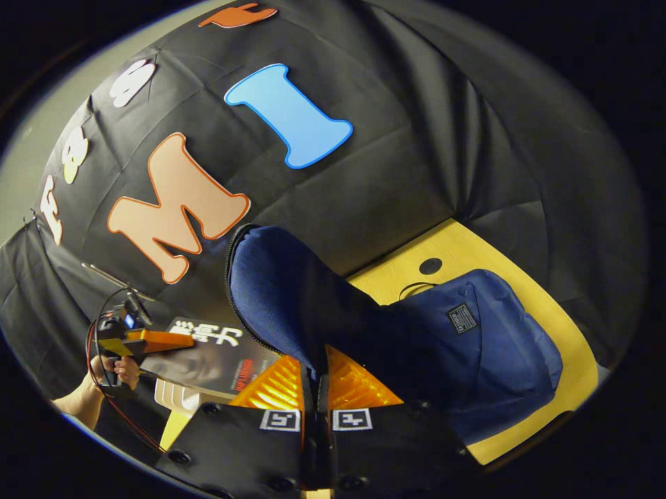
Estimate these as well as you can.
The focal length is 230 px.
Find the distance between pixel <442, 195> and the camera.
19.4 inches
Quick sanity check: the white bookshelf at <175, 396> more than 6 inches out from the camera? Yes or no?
yes
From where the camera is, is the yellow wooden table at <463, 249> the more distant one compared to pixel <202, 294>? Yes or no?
no
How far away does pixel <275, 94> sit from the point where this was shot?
13.8 inches
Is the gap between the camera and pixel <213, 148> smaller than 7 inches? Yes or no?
no
